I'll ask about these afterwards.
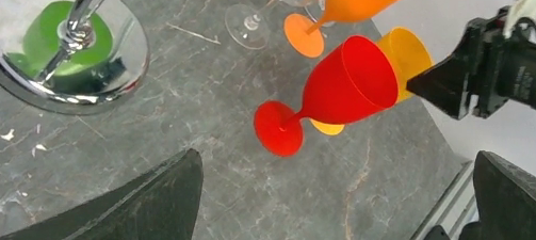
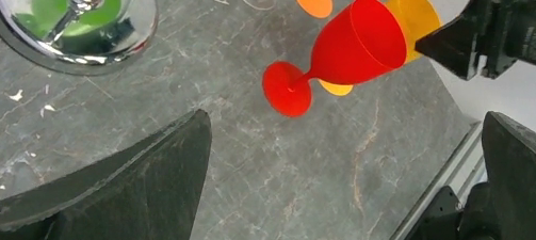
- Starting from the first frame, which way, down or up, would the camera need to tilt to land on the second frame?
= down
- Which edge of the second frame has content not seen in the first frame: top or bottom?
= bottom
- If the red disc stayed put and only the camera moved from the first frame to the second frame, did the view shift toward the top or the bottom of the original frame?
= the bottom
